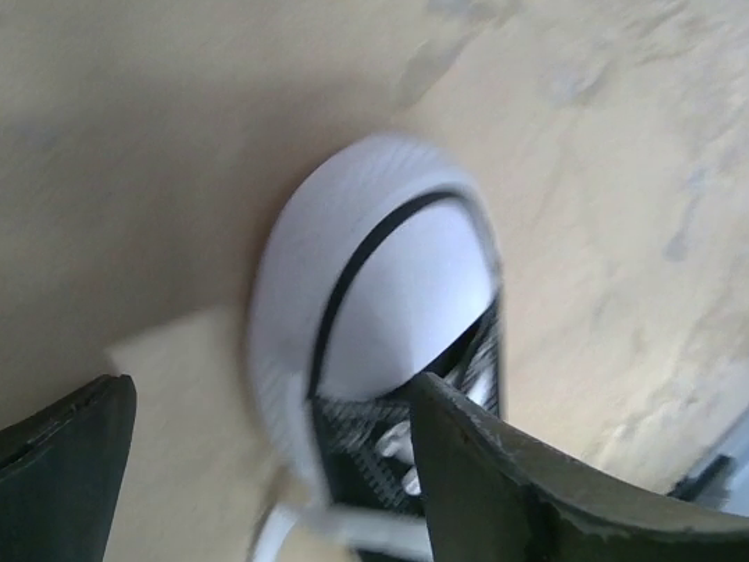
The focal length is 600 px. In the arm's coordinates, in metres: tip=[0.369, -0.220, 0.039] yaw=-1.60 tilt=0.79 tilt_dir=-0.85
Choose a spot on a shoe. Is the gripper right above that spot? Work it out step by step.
Shoe: pixel (375, 302)
Going straight down, the gripper lands at: (217, 352)
Gap right in the picture ≈ 0.024 m
Gap up in the picture ≈ 0.020 m
Picture right, in the arm's axes = (cos(yaw), sin(yaw)) = (cos(-1.60), sin(-1.60)) = (-0.029, -1.000)
Picture up, in the arm's axes = (-sin(yaw), cos(yaw)) = (1.000, -0.029)
Move = gap right × picture right + gap up × picture up = 0.024 × (-0.029, -1.000) + 0.020 × (1.000, -0.029) = (0.019, -0.025) m
New position = tip + move = (0.369, -0.220) + (0.019, -0.025) = (0.388, -0.245) m
Distance to move = √(0.019² + (-0.025)²) = 0.031 m
Lined up (within 0.02 m)? 0.031 ≥ 0.02, so no
